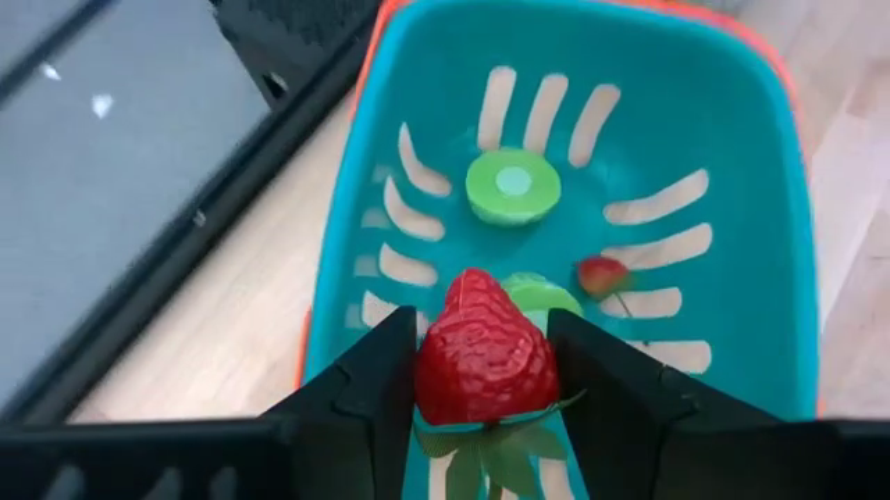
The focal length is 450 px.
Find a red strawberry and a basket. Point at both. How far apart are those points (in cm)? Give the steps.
Red strawberry: pixel (487, 381), depth ≈ 8.5 cm
Basket: pixel (613, 88), depth ≈ 21.7 cm
Offset across the image ≈ 12.8 cm
Depth offset = 21.7 - 8.5 = 13.2 cm
Distance = √(offset across the image² + depth offset²) = √(12.8² + 13.2²) = 18.4 cm
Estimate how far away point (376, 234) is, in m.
0.192
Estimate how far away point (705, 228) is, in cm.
20.0
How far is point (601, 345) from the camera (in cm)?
8.3
